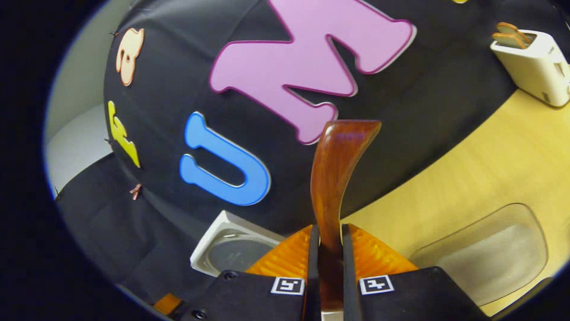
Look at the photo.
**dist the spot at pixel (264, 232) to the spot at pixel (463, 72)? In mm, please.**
Approximately 574mm.

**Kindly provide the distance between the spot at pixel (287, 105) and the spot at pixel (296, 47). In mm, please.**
Approximately 129mm.

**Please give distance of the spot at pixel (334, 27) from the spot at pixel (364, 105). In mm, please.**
Approximately 185mm.

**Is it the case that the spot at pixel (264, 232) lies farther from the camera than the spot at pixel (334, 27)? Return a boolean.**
True

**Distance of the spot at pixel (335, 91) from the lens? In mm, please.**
Approximately 329mm.

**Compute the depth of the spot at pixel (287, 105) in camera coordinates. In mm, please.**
Approximately 365mm.

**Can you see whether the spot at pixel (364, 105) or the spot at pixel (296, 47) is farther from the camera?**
The spot at pixel (364, 105).

